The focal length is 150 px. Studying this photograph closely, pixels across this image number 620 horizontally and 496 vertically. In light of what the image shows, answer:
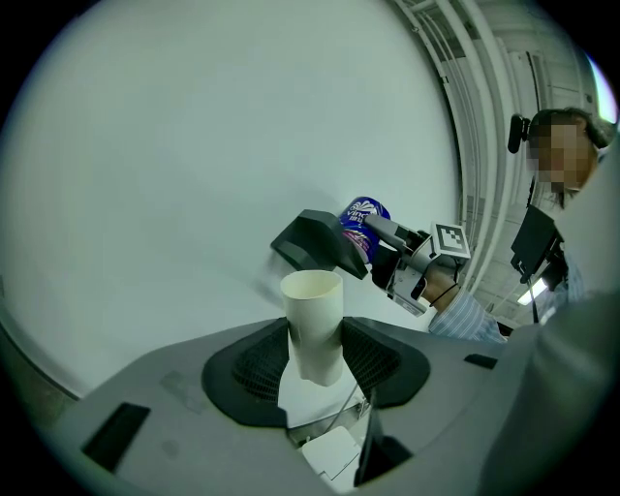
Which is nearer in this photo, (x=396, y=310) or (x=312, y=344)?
(x=312, y=344)

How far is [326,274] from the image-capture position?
98mm

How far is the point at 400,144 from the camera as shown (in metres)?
0.39

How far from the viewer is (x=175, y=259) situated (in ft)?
0.60

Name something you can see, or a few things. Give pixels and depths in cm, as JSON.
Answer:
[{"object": "old cardboard tube", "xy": [312, 325], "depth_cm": 8.3}]

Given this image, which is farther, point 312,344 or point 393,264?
point 393,264

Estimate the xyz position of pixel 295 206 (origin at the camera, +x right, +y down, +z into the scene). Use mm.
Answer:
(-30, -77, 272)

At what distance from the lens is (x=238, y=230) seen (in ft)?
0.75

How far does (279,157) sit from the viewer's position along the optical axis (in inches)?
9.06

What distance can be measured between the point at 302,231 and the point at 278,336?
0.742ft

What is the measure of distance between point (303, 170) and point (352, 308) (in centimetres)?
44.4

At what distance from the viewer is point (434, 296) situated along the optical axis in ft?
0.68

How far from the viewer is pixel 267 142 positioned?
0.21 m

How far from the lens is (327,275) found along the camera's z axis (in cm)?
9.7

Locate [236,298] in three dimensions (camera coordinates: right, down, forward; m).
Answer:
(-0.144, 0.099, 0.255)

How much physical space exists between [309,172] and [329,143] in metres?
0.09

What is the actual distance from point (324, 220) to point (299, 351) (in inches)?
6.47

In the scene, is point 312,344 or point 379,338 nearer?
point 379,338
